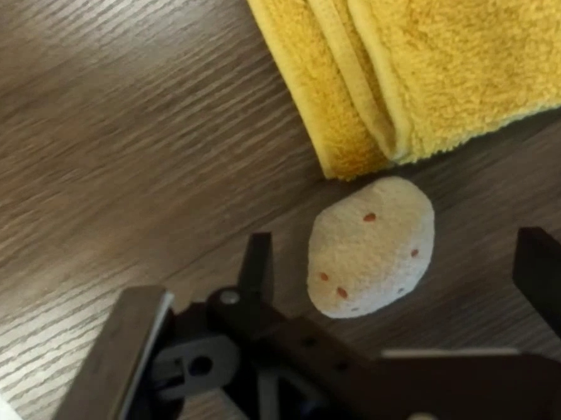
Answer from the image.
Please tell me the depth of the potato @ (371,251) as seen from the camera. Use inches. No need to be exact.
The depth is 6 inches.

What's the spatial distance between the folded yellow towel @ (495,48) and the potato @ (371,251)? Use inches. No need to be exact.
I'd say 3 inches.

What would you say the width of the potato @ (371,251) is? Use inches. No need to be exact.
Looks like 2 inches.

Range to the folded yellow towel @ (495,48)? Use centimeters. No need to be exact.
Approximately 16 centimeters.

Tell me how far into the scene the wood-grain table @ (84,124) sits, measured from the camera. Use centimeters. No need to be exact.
The depth is 17 centimeters.

